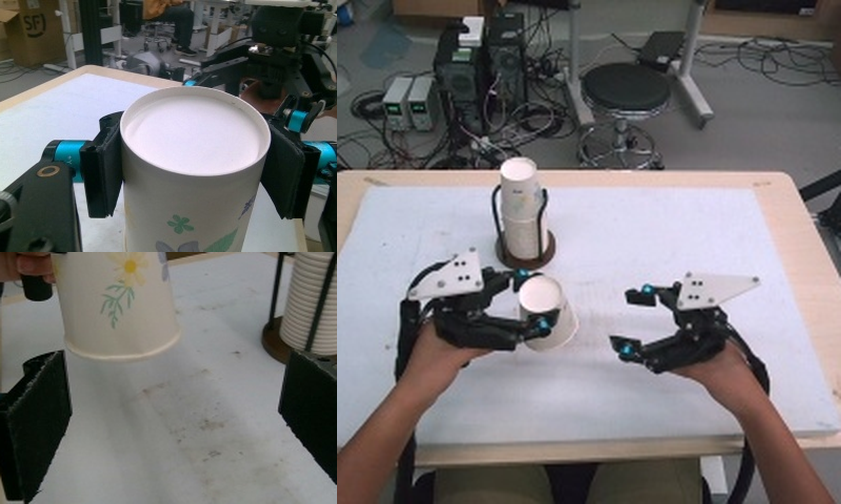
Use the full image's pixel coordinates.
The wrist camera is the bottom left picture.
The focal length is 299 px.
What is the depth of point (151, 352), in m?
0.157
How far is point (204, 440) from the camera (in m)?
0.249
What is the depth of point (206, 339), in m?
0.369
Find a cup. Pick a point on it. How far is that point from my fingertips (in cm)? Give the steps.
Where the fingertips would meet: pixel (175, 402), depth ≈ 11.2 cm
Cup: pixel (118, 288), depth ≈ 14.2 cm
Forward = object depth - fingertip depth = 14.2 - 11.2 = 3.0 cm
Right of the fingertips ≈ -2.5 cm
Down from the fingertips ≈ -5.3 cm
Total distance = √(forward² + right² + down²) = √(3.0² + (-2.5)² + (-5.3)²) = 6.6 cm
